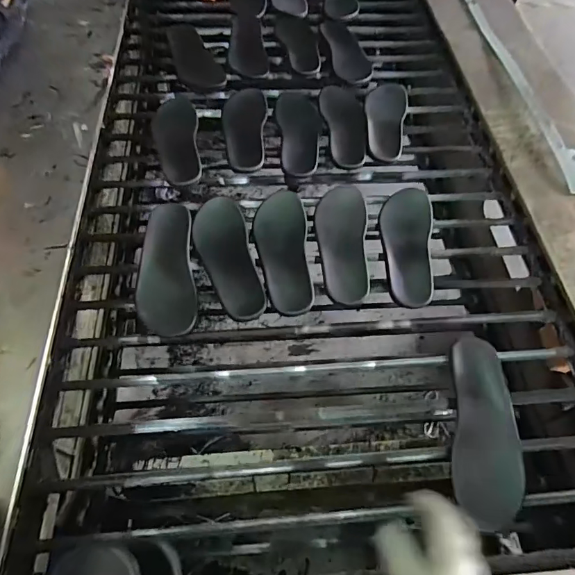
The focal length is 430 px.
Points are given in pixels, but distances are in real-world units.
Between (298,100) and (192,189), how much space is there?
0.926 m

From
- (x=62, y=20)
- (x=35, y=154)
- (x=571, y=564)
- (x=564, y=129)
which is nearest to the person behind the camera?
(x=571, y=564)

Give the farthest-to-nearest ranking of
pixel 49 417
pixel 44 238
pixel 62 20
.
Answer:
pixel 62 20, pixel 44 238, pixel 49 417

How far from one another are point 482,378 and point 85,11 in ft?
3.949

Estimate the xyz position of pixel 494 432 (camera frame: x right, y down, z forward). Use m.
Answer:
(0.269, 0.189, 0.559)

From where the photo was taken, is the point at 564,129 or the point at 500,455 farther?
the point at 564,129

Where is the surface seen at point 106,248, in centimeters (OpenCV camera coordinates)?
(-41.6, -8.9, 98.8)

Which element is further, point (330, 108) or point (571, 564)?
point (330, 108)

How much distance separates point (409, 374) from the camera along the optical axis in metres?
1.392

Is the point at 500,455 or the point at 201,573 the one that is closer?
the point at 500,455

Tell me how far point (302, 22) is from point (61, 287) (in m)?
0.914

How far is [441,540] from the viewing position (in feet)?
1.337

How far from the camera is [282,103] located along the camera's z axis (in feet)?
3.064

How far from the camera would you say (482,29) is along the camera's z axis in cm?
107.6

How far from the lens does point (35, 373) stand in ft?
1.908

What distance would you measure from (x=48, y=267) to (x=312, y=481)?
847 mm

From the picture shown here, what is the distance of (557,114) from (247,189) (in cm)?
119.5

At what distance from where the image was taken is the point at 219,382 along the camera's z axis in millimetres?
1353

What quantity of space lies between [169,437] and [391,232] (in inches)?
36.70

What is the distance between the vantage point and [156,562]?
0.361 metres

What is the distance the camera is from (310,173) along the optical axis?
83.0 centimetres

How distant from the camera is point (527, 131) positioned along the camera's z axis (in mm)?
880

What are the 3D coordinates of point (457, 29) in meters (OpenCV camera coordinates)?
(0.429, -0.649, 1.082)
